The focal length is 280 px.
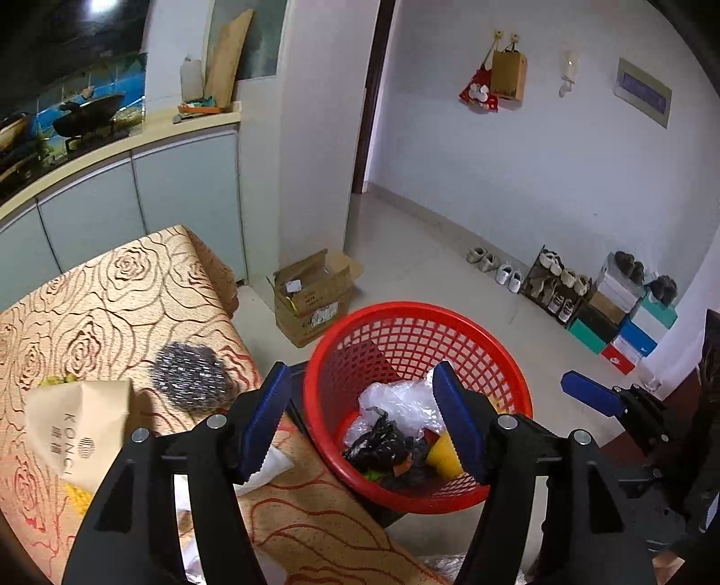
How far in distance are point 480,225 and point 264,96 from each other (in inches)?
63.73

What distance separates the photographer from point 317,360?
0.726 feet

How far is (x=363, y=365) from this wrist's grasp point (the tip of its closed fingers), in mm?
189

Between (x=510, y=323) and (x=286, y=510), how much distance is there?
1.460m

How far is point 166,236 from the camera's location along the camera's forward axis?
31.3 cm

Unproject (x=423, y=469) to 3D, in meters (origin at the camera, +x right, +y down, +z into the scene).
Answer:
(0.070, 0.185, 0.256)

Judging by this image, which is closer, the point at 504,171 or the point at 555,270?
the point at 555,270

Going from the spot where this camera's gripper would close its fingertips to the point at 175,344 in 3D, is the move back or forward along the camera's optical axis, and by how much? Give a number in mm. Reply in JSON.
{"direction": "forward", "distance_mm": 25}

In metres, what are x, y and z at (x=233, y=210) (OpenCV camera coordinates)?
(-0.488, -0.343, 0.960)

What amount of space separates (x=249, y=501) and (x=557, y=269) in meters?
1.713

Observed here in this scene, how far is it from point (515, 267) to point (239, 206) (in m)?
1.667

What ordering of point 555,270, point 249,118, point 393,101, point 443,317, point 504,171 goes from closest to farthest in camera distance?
point 443,317, point 249,118, point 555,270, point 504,171, point 393,101

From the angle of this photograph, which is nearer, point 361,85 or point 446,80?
point 361,85

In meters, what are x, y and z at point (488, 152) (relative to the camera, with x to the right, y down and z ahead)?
(0.838, -0.950, 1.473)

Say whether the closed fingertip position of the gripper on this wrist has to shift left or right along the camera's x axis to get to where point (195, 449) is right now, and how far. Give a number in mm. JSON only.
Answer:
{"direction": "left", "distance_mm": 44}

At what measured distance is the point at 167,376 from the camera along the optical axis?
140 mm

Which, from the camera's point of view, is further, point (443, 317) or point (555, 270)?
point (555, 270)

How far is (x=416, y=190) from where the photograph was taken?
2014 mm

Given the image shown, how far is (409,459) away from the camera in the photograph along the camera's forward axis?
0.837 feet

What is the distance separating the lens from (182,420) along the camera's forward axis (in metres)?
0.155

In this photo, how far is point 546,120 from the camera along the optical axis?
1.095 m

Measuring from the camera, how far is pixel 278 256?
931 millimetres

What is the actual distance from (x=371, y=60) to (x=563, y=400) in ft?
8.076

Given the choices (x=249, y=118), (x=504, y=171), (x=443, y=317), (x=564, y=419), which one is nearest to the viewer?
(x=443, y=317)

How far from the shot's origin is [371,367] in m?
0.327

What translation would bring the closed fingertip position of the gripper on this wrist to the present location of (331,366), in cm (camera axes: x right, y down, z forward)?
(-2.6, 2.8, 12.4)

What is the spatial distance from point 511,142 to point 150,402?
6.313ft
